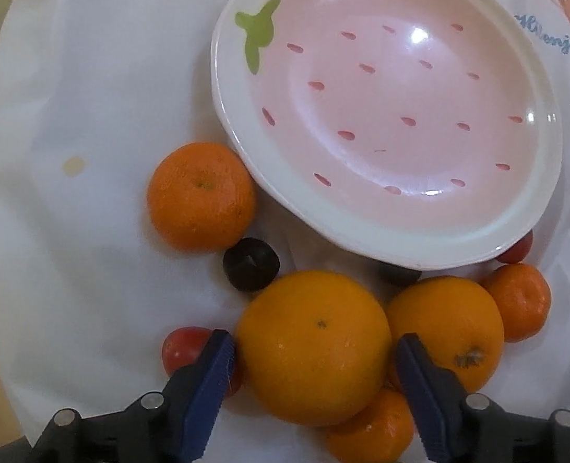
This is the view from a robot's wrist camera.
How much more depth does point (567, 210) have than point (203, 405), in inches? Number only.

2.9

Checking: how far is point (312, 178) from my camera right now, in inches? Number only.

5.5

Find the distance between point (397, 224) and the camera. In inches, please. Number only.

5.5

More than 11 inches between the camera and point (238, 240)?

no

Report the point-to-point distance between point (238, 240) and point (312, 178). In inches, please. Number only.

1.6

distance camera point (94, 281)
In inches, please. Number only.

4.9

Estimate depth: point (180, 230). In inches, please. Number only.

4.6

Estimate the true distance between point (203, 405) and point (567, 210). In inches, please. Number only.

9.0

